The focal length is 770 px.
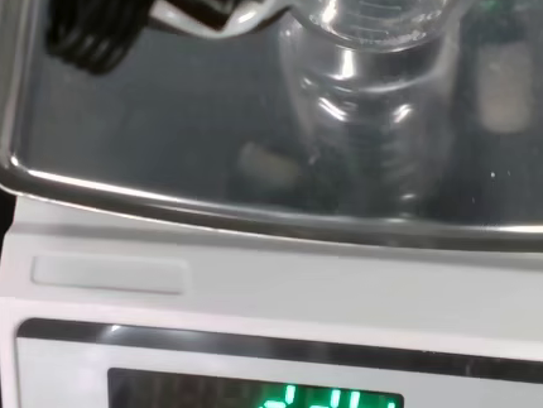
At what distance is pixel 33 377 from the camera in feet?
0.663

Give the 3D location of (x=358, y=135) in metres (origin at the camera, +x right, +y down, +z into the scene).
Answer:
(0.021, -0.017, 0.186)

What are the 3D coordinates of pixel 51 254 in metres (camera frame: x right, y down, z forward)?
(-0.057, 0.013, 0.198)

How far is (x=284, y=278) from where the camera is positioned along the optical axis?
0.635 ft

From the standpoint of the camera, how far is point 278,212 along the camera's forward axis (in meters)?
0.182

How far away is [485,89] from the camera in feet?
0.611

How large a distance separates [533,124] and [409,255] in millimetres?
43

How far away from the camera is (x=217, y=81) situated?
0.191 meters

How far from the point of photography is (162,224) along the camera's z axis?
0.197 metres

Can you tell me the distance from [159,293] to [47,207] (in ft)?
0.124

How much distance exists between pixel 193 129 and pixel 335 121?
3.5cm

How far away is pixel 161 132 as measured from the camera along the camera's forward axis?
18.9cm

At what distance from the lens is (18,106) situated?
7.52 inches

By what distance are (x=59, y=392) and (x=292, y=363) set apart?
0.203ft

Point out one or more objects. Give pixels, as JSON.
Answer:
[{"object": "pan", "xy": [105, 164]}]
